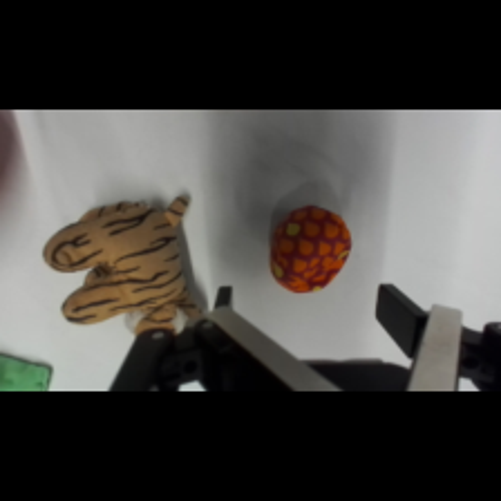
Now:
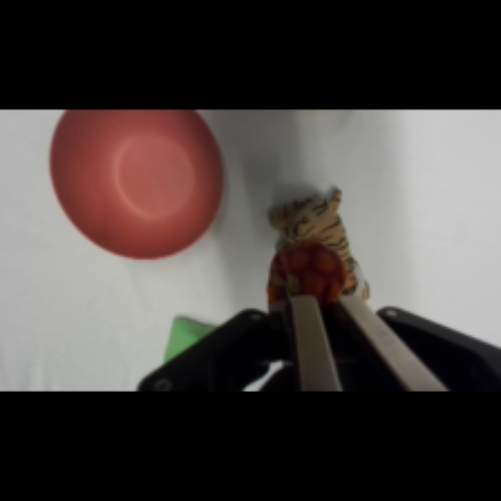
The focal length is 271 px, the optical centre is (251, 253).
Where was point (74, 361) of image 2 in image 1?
out of view
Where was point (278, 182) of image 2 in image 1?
[102, 171]
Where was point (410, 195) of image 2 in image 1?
hidden
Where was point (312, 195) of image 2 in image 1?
[152, 199]
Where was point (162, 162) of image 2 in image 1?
out of view
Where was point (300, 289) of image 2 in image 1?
moved
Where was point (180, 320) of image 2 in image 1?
out of view
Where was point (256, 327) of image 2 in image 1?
on the gripper
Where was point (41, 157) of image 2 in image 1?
out of view
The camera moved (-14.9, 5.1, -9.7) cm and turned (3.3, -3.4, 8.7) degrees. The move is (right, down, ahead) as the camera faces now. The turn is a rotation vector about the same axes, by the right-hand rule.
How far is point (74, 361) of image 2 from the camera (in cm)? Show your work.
In image 1: out of view, so can't triangulate
Depth by eye: about 37.9 cm
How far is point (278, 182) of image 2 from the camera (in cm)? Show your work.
In image 1: (102, 171)
Lens distortion: small
Without the rotation = (102, 171) rotated by (-3.3, 3.4, -8.7) degrees = (115, 211)
Disparity in x = 115 - 278 = -163 px
Pixels from centre = 115 - 251 = -136 px
Depth = (focal length * move right - pixels from centre * move ahead) / disparity = (271 * (-14.9) - (-136) * (-9.7)) / (-163) = (-4037.9 - 1319.2) / (-163) = -5357.1 / (-163) = 32.9 cm
